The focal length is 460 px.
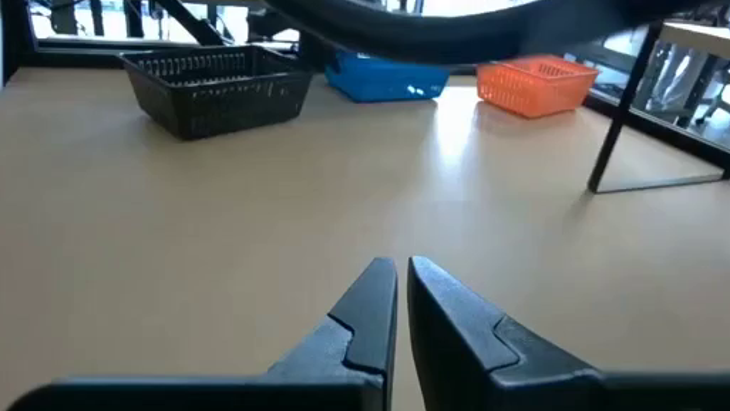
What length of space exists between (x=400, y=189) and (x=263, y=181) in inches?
4.37

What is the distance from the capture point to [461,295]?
8.3cm

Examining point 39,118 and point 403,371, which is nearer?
point 403,371

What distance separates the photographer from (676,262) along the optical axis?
0.343 meters

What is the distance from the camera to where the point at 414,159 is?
44.4 cm

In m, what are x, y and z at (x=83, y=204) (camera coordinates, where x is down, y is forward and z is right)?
(-0.001, 0.307, -0.187)

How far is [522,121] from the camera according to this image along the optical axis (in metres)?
0.596

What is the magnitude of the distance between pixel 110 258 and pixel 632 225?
1.285 ft

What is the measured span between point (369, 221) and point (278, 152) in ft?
0.419

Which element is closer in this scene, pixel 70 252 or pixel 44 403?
pixel 44 403

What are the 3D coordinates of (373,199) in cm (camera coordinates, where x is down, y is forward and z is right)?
(-0.4, 36.3, 0.7)

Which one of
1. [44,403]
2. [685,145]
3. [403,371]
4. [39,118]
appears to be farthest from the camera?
[685,145]

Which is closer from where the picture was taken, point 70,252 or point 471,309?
point 471,309

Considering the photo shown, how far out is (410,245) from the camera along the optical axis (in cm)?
31.7

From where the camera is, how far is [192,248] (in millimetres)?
282

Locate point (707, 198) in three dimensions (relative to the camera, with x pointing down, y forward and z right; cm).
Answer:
(-0.7, 45.6, 34.5)

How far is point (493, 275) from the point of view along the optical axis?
0.300 m

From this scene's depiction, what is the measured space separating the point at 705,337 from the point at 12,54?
2.248 feet

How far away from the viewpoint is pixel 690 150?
571 millimetres

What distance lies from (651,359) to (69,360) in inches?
11.53

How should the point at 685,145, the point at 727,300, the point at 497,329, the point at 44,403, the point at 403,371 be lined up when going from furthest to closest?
the point at 685,145
the point at 727,300
the point at 403,371
the point at 497,329
the point at 44,403

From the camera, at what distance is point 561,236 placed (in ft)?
1.160

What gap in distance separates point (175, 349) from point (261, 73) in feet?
1.316
